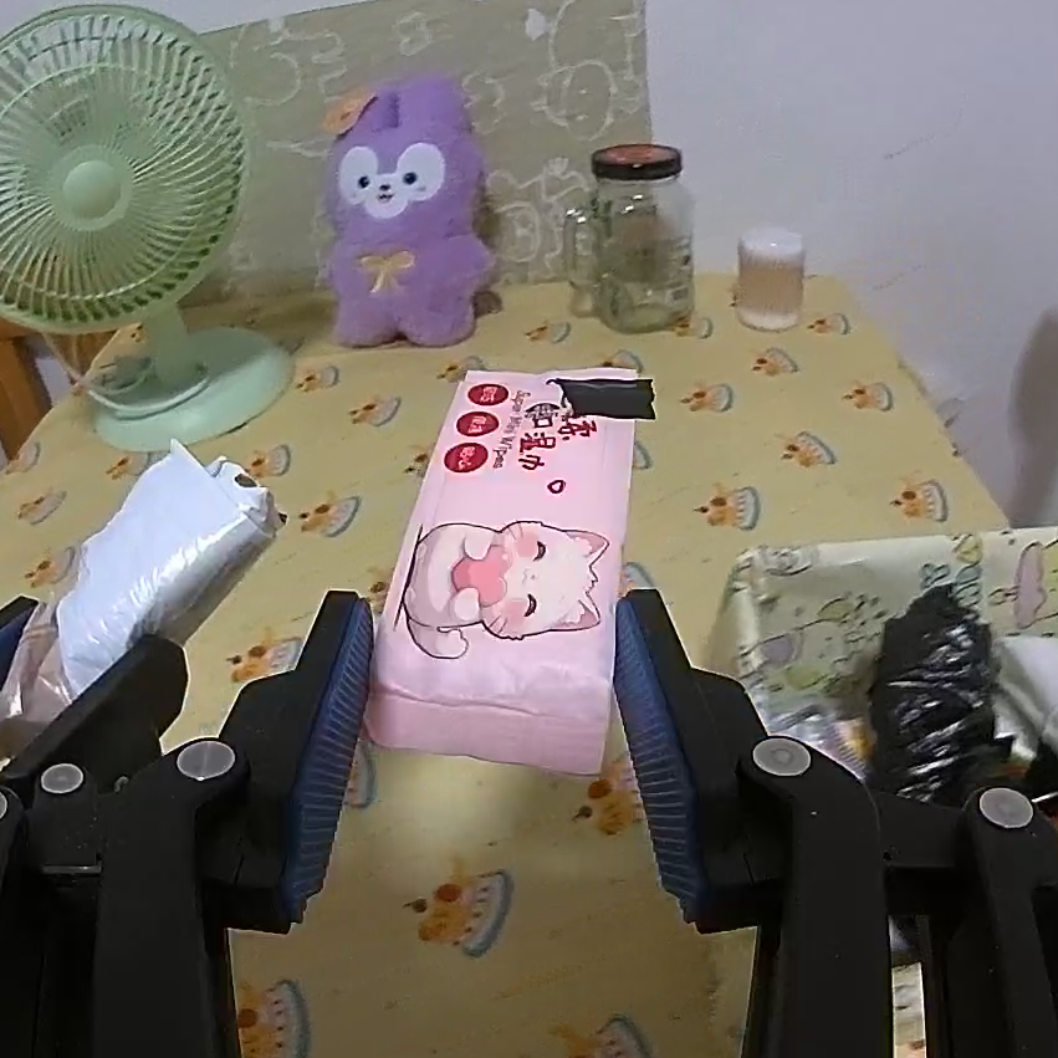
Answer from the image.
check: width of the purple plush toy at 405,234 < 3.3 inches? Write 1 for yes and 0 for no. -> 0
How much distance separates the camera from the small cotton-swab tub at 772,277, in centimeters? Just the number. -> 57
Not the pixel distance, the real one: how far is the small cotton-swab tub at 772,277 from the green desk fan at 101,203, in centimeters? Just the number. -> 48
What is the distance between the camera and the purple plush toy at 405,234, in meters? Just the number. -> 0.59
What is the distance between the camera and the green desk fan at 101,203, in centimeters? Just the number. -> 40
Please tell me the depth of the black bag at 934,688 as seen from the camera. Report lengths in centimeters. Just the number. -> 19
